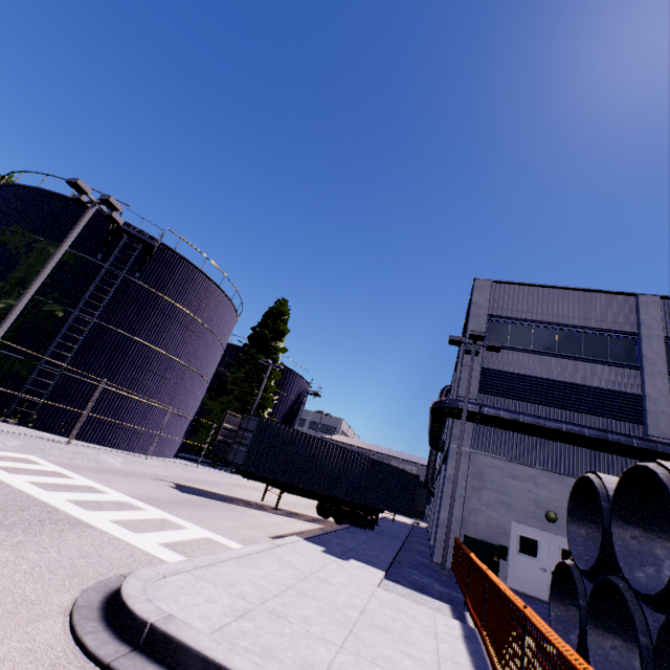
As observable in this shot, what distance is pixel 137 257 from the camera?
20.4 m

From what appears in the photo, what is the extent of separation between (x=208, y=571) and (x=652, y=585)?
6.92m

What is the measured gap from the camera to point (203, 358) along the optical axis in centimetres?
2481

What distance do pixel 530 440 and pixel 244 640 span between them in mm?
16058

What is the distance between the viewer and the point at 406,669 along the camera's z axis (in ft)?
14.0

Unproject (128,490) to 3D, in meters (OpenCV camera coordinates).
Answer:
(-6.52, 4.90, 10.56)

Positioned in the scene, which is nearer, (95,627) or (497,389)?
(95,627)

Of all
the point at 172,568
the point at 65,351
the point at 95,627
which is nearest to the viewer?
the point at 95,627

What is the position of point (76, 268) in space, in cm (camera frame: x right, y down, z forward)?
(-1436, -370, 1864)

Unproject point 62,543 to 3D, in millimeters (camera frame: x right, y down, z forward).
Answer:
(-4385, 3358, 5387)

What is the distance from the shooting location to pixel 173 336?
21828mm

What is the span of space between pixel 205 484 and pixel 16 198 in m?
19.8

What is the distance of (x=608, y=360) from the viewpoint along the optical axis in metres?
16.7

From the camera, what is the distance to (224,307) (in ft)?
85.4

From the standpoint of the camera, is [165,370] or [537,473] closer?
[537,473]

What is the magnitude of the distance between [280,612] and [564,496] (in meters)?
15.1

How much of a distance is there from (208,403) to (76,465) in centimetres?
2177

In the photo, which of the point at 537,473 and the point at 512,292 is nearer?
the point at 537,473

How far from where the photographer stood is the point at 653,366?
52.4ft

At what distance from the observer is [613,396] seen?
52.4ft

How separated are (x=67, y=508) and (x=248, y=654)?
19.7ft

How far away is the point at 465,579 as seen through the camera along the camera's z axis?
9828 mm

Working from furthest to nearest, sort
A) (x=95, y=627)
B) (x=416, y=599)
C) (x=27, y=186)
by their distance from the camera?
(x=27, y=186)
(x=416, y=599)
(x=95, y=627)
